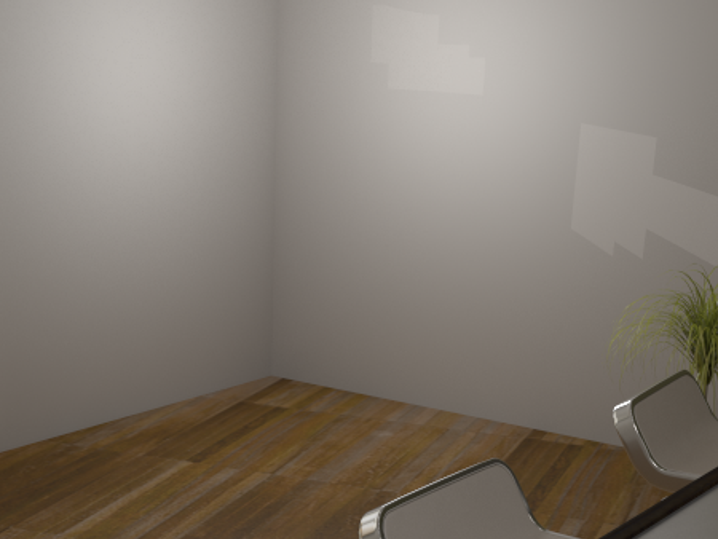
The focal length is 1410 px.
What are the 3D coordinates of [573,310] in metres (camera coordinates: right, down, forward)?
(0.83, 0.16, 5.54)

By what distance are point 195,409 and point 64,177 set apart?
117 centimetres

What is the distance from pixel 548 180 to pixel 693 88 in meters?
0.67

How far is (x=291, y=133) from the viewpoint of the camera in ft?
20.4

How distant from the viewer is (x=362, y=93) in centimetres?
598

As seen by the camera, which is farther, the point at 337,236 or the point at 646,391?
the point at 337,236

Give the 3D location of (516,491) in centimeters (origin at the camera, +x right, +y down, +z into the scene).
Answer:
(25, 36, 232)

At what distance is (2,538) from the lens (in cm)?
426

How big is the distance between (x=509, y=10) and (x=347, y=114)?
874mm

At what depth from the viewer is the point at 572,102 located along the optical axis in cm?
544

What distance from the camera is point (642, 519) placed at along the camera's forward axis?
1191 mm

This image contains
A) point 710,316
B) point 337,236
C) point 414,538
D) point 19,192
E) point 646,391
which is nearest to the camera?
point 414,538

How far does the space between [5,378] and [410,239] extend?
1.79 meters

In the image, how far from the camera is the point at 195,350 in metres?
5.98

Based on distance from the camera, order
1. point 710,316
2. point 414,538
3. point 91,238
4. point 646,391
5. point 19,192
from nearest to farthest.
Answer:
point 414,538
point 646,391
point 710,316
point 19,192
point 91,238

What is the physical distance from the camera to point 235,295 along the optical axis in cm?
616

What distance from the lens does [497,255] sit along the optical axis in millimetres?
5703

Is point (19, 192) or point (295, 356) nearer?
point (19, 192)

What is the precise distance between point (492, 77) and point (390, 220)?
2.51 feet

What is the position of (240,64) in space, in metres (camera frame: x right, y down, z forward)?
(-0.51, -0.87, 6.01)

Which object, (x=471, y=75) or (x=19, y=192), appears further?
(x=471, y=75)

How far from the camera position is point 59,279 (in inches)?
208

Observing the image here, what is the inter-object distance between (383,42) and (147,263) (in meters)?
1.34
